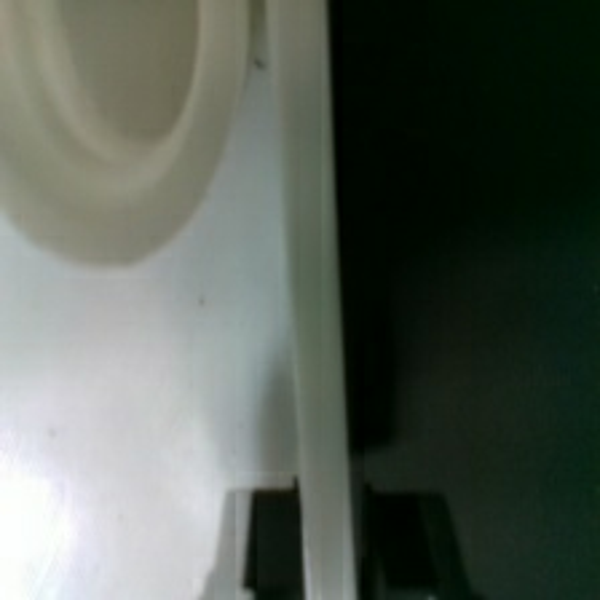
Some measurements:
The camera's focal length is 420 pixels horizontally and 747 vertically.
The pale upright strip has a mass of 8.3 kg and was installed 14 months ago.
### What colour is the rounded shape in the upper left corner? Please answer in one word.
Beige

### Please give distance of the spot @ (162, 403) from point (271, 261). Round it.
3cm

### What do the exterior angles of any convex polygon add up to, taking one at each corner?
They add up to 360 degrees.

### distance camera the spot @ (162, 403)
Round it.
8cm

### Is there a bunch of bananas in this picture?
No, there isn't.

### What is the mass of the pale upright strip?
The pale upright strip has a mass of 8.3 kg.

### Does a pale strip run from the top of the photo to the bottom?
Yes, a pale strip runs all the way from top to bottom.

